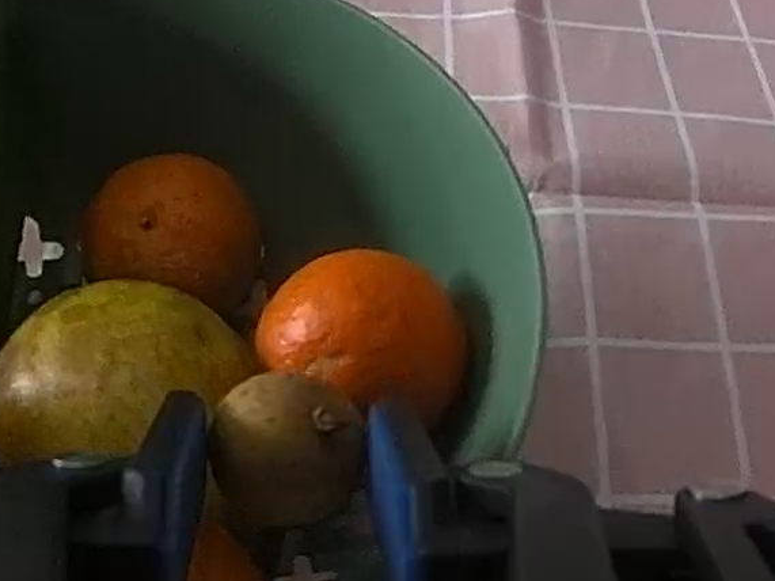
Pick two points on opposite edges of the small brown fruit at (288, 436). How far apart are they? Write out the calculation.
Real size ~ 2.2 cm
Edges: (288, 372), (288, 532)
Size in pixels = 532 - 372 = 160 px
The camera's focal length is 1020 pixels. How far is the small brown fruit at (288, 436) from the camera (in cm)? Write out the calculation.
Depth = focal length * real size / size in pixels = 1020 * 2.2 / 160 = 14.0 cm
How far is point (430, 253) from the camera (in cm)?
22.4
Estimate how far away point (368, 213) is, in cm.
24.5
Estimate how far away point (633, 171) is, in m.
0.302
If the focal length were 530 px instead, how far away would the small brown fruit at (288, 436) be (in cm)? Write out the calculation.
Depth = focal length * real size / size in pixels = 530 * 2.2 / 160 = 7.3 cm
